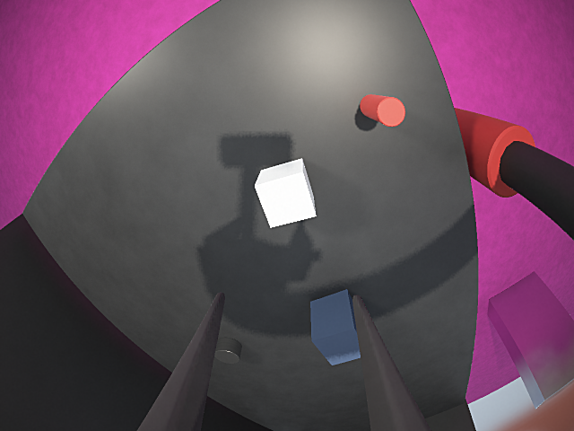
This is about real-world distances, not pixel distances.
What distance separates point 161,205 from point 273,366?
36.0cm

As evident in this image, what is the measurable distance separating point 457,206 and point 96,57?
1366 mm

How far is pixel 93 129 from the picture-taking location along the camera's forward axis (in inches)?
9.38

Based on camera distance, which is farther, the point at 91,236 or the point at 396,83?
the point at 91,236

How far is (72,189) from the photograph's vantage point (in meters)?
0.28

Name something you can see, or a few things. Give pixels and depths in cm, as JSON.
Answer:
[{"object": "cylinder", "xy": [383, 109], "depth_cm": 17.0}, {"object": "cube", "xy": [285, 193], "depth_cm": 22.3}, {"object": "block", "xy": [334, 328], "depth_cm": 28.5}]

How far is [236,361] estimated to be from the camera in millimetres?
386

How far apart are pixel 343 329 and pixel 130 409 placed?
50.7 centimetres

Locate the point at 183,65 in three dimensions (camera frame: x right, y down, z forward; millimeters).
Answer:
(-101, -145, 209)

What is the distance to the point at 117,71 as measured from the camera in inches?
32.43

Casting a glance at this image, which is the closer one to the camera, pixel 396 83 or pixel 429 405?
pixel 396 83

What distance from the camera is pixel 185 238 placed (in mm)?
303

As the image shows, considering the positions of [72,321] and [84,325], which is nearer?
[72,321]

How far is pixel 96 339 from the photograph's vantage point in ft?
1.31

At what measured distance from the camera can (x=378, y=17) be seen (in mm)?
180

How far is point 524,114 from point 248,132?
1365 millimetres

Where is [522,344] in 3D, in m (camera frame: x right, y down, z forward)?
(1.419, 0.776, 0.960)

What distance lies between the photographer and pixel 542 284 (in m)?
1.13
